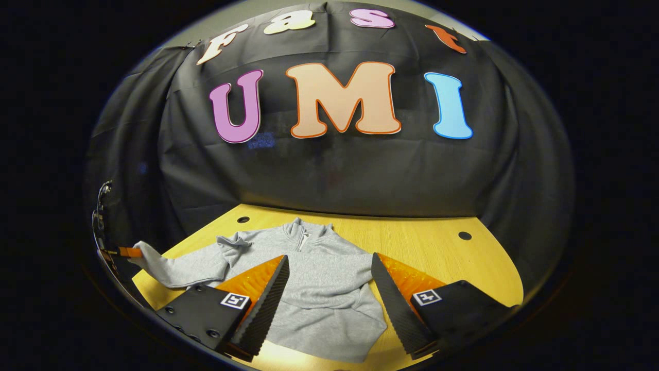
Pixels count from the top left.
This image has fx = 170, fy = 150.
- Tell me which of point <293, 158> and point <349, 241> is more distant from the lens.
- point <293, 158>
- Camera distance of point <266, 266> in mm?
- 120 millimeters
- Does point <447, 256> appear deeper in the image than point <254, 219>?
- no
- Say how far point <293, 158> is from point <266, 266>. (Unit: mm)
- 496 millimeters
